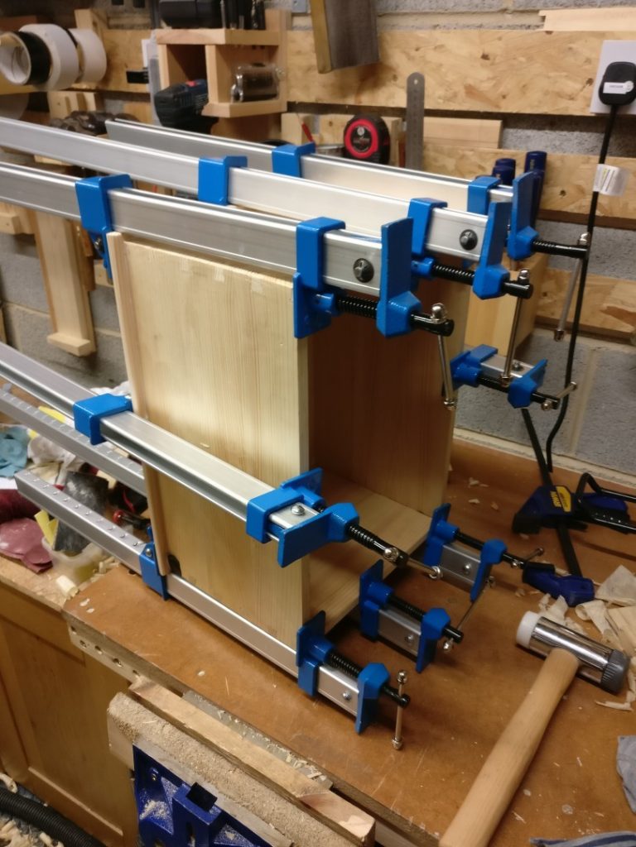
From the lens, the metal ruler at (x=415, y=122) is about 1.28 m away.
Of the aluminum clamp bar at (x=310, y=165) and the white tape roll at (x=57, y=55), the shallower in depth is the aluminum clamp bar.
